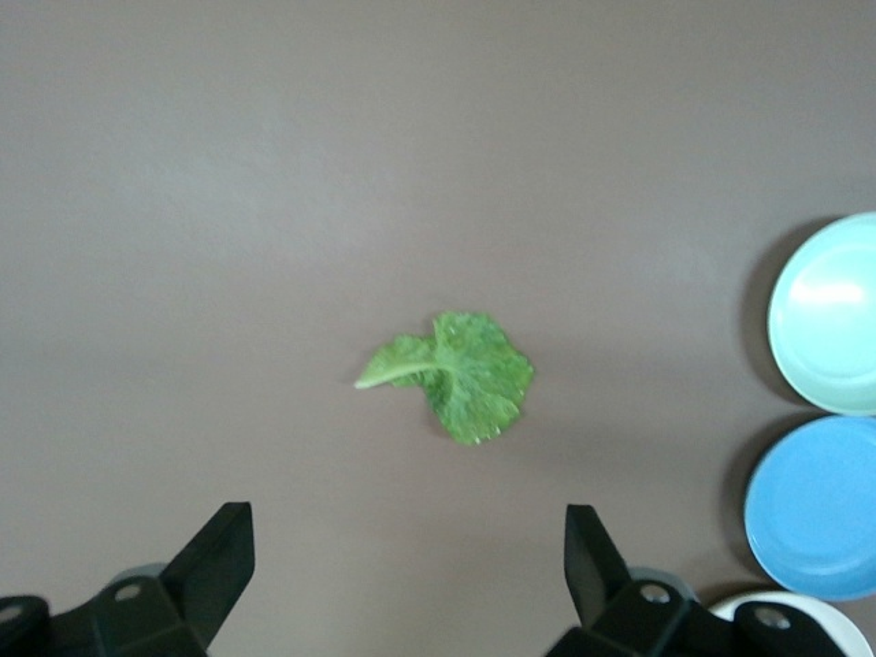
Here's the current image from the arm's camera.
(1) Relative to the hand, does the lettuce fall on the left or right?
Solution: right
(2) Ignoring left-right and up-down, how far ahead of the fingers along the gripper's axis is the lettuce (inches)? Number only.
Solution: 14.2
